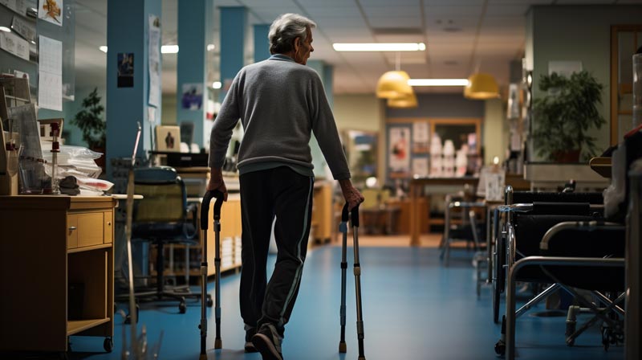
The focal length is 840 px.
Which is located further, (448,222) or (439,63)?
(439,63)

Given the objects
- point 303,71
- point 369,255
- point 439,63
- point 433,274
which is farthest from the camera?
point 439,63

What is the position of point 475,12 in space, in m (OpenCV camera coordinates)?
(1.87, -2.03, 10.21)

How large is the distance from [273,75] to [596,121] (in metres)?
6.46

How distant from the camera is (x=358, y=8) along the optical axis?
10.1 meters

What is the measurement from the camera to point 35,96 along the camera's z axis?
5.17m

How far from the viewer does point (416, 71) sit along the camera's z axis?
50.1 ft

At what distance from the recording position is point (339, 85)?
689 inches

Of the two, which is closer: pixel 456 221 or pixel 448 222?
pixel 448 222

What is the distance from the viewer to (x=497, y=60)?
1430 centimetres

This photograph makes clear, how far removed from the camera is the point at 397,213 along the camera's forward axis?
1773 centimetres

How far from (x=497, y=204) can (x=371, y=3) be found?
366 cm

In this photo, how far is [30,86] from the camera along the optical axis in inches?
199

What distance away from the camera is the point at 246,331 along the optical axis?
4219mm

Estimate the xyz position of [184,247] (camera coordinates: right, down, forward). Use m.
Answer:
(-1.24, 0.61, 7.62)

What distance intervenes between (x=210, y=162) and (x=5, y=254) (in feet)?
3.51

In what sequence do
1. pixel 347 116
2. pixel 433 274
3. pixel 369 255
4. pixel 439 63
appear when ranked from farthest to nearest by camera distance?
1. pixel 347 116
2. pixel 439 63
3. pixel 369 255
4. pixel 433 274

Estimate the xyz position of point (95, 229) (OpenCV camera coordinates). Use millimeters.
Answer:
(-1172, 257, 4387)

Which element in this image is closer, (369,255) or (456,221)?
(369,255)

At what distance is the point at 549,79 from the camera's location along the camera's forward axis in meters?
9.60

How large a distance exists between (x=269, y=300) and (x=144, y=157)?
3.63 meters

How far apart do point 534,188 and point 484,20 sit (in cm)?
251

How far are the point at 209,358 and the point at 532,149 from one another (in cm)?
643
